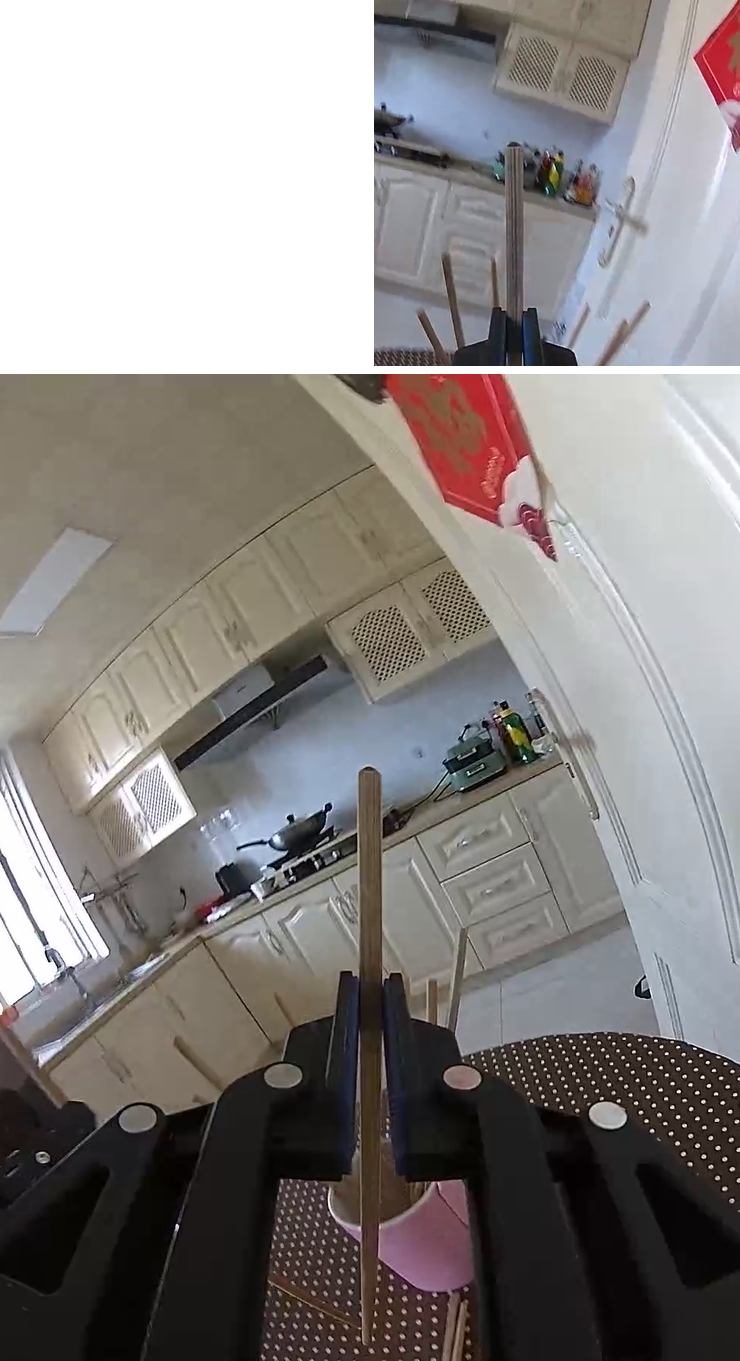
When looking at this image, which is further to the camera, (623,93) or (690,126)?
(623,93)

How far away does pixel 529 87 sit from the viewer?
82.87 inches

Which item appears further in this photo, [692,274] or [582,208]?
[582,208]

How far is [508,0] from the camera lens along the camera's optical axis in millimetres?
1910

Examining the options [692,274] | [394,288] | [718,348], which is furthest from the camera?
[394,288]

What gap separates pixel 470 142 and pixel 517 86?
0.511 meters

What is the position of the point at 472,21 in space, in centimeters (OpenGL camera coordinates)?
(-51.9, 108.1, -210.4)

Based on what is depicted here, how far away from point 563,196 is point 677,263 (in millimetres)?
1440

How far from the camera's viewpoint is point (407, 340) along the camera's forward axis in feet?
4.729

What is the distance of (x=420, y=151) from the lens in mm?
1965

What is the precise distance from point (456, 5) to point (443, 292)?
174.3 centimetres

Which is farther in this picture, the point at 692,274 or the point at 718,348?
the point at 692,274

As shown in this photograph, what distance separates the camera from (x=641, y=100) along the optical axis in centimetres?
190.5

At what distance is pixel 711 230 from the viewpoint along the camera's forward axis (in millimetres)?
609

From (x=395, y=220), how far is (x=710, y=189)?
1.677 metres

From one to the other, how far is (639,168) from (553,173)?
3.924ft

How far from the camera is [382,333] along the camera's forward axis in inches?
55.79

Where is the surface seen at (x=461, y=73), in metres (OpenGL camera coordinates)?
(-0.621, 0.755, -2.234)

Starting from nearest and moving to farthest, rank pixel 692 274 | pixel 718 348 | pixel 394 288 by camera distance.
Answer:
pixel 718 348, pixel 692 274, pixel 394 288

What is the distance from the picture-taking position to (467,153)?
90.89 inches

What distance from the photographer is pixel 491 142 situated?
2331 millimetres

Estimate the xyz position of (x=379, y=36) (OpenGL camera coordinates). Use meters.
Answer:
(-1.131, 1.035, -1.996)

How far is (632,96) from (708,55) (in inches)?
51.87
